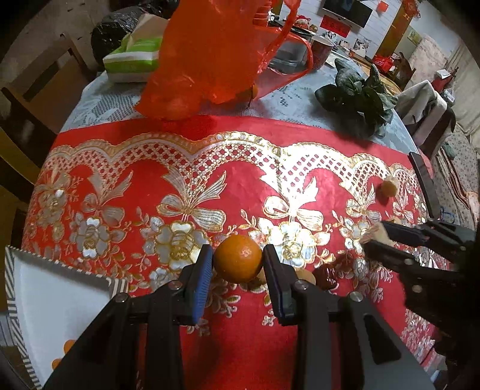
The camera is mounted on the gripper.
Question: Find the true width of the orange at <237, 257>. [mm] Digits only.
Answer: 29

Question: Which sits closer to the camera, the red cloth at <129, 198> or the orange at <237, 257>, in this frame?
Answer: orange

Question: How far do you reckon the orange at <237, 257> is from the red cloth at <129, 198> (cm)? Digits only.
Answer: 13.8

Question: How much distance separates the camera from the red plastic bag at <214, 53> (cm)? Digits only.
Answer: 13.3

